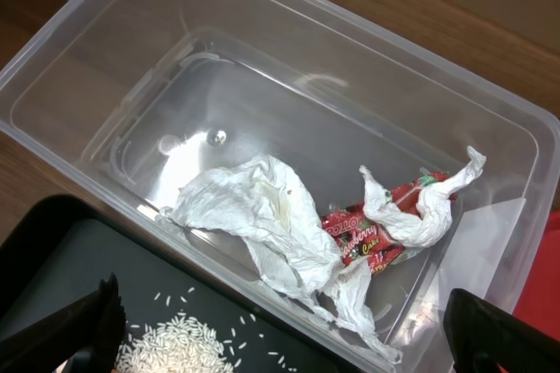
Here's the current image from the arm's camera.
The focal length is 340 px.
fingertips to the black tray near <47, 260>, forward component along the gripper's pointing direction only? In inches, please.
around 5.7 inches
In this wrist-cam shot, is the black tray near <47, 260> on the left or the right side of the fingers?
left
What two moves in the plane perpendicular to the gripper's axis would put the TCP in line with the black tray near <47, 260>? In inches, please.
7.6 inches left, then 3.9 inches down
